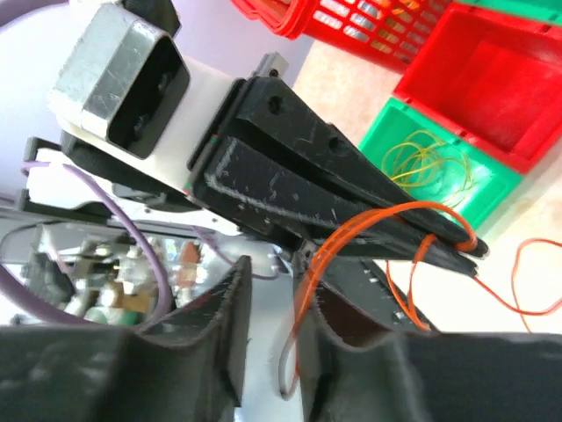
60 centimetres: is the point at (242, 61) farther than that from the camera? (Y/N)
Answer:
Y
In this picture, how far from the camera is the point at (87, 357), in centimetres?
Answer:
4 centimetres
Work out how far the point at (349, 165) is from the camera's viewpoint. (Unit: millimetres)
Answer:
153 millimetres
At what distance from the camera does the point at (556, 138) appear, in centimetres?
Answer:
34 centimetres
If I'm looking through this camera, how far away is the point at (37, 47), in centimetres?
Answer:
59 centimetres
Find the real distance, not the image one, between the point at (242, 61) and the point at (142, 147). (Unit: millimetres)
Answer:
684 millimetres
